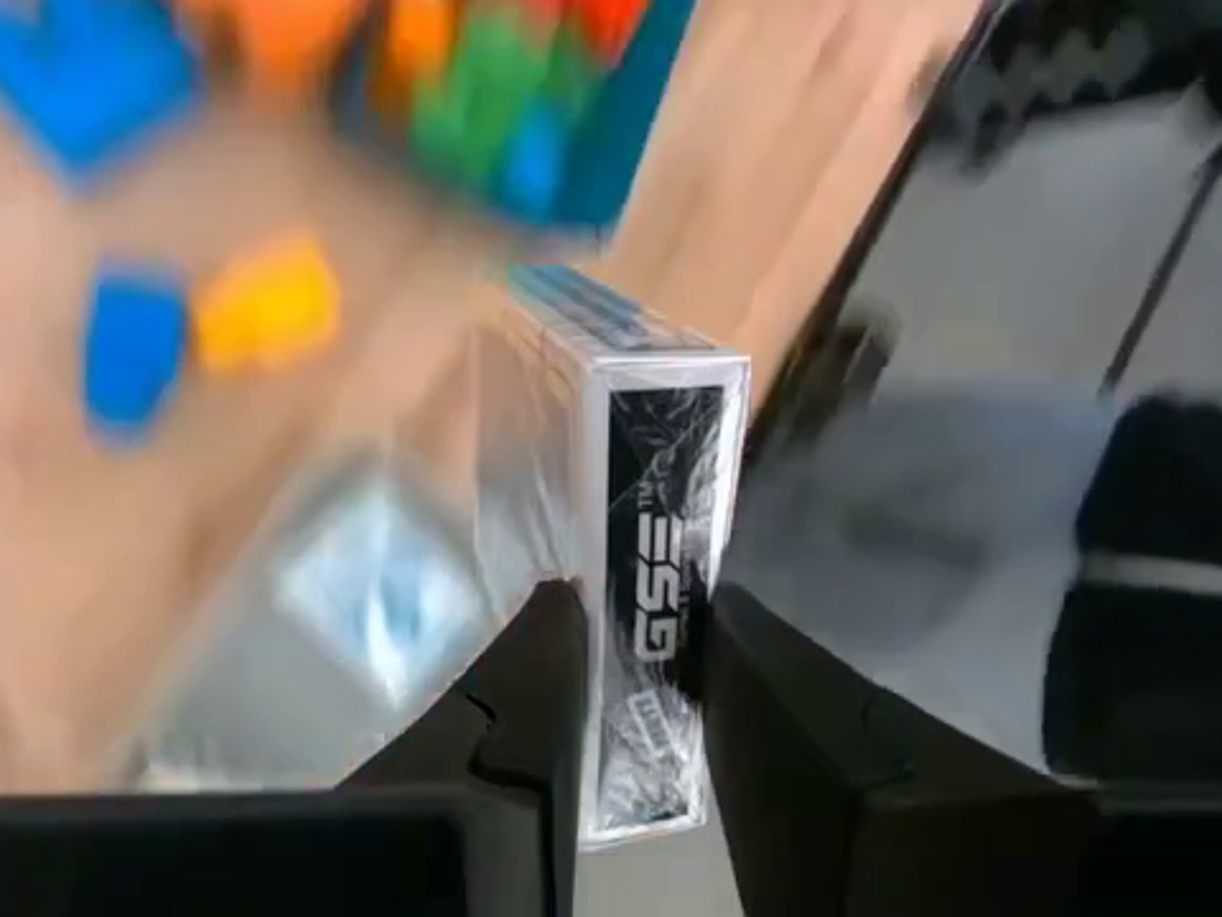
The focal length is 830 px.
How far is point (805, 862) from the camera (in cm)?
6.6
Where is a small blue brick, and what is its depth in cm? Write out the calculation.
Position in the image: (136, 317)
Edge pixels: (123, 437), (146, 273)
Size in the image = sqrt((146 - 123)**2 + (437 - 273)**2) = 166 px
Physical size ~ 6.7 cm
Depth = focal length * physical size / size in the image = 830 * 6.7 / 166 = 33.5 cm
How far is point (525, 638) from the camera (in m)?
0.09
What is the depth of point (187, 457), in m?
0.35
